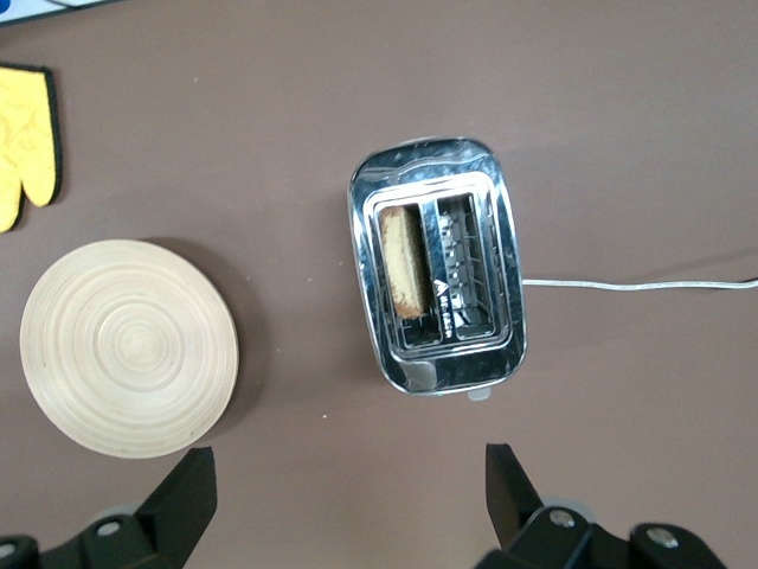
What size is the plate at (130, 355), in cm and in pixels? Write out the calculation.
True size ≈ 30.6 cm
Edges: (129, 241), (129, 456)
Size in pixels = 456 - 241 = 215 px
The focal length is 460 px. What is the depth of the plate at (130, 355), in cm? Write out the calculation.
Depth = focal length × true size / size in pixels = 460 × 30.6 / 215 = 65.5 cm
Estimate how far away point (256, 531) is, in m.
0.677
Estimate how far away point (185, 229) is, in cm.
63.1
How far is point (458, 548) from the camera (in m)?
0.667
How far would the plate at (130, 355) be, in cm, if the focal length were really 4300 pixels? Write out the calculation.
Depth = focal length × true size / size in pixels = 4300 × 30.6 / 215 = 612.0 cm
